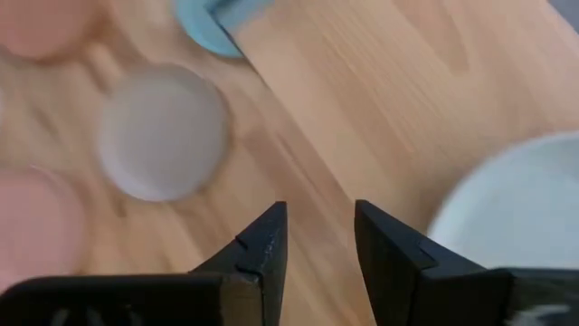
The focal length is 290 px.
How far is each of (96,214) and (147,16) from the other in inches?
11.64

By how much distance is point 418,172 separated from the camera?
21.4 centimetres

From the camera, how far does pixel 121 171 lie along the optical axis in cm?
41.1

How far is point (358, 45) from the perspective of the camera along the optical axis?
0.227m

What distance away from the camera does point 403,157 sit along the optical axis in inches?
8.53

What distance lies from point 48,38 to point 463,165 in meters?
0.585

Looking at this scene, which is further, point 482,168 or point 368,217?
point 482,168

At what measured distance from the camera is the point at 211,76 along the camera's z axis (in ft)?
1.323

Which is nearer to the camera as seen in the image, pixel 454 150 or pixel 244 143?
pixel 454 150

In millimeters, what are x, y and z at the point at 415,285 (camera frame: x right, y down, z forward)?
(26, 26, 62)

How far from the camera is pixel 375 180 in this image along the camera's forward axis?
21.9 centimetres

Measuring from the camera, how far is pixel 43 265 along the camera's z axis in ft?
1.396

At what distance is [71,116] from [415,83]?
0.476 meters

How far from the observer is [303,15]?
0.768 feet

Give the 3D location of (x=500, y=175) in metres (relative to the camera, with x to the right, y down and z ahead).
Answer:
(0.136, 0.008, 0.191)

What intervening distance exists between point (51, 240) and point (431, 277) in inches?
21.33

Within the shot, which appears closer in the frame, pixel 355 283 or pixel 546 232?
pixel 546 232

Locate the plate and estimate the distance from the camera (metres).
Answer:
[516, 208], 0.201 metres
